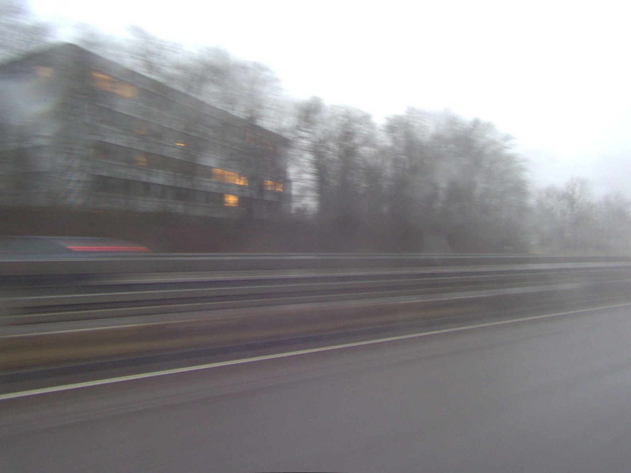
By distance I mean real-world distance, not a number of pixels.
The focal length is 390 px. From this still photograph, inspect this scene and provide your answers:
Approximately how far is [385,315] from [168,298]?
3.94 metres

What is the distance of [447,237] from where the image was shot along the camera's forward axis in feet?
140

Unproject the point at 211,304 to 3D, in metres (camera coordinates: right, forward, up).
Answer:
(-1.51, 5.59, -0.95)

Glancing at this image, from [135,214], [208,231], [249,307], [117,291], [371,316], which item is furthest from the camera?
[208,231]

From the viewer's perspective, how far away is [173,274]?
5721 millimetres

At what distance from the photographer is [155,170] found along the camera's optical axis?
75.3 ft

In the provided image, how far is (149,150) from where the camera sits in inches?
885

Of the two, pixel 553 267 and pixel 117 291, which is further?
pixel 553 267

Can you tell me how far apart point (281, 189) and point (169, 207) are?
29.5ft

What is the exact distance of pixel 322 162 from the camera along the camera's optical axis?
3029cm

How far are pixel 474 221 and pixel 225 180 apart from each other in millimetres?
28341

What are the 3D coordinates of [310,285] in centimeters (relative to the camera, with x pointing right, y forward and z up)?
(-8, 654, -79)

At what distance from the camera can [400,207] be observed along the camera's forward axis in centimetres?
3147

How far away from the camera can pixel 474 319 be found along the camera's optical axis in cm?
741

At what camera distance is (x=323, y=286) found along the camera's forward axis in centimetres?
670

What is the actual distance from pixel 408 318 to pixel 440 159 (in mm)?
28392

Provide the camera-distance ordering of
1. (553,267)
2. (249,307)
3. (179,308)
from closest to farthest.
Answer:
(179,308) < (249,307) < (553,267)

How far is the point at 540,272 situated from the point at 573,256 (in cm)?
205

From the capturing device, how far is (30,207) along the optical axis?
1891 centimetres

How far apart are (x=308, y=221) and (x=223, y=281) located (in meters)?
26.7

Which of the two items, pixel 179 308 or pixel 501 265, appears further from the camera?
pixel 501 265

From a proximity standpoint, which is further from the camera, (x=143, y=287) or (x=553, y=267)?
(x=553, y=267)

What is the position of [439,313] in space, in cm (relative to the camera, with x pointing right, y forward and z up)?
(244, 771, -145)
